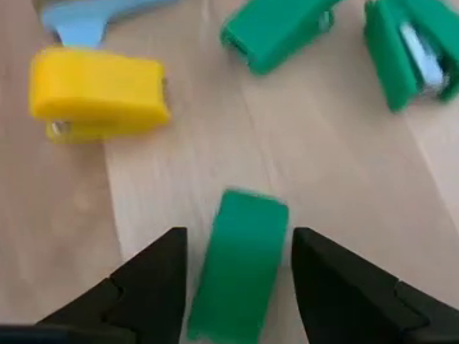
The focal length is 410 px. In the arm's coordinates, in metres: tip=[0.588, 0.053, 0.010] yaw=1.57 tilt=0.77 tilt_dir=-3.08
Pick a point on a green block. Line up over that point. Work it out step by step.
Green block: at (245, 246)
Where the gripper would land: (238, 245)
Error right in the image ≈ 0.002 m
Error up in the image ≈ -0.001 m
Image right, in the arm's axes = (cos(yaw), sin(yaw)) = (cos(1.57), sin(1.57)) = (0.001, 1.000)
Image up, in the arm's axes = (-sin(yaw), cos(yaw)) = (-1.000, 0.001)
Move = error right * image right + error up * image up = 0.002 * (0.001, 1.000) + (-0.001) * (-1.000, 0.001) = (0.001, 0.002) m
Goal = tip + move = (0.588, 0.053) + (0.001, 0.002) = (0.589, 0.055) m
Distance to move = sqrt(0.001^2 + 0.002^2) = 0.002 m
Lined up before the move (within 0.02 m)? 0.002 < 0.02, so yes
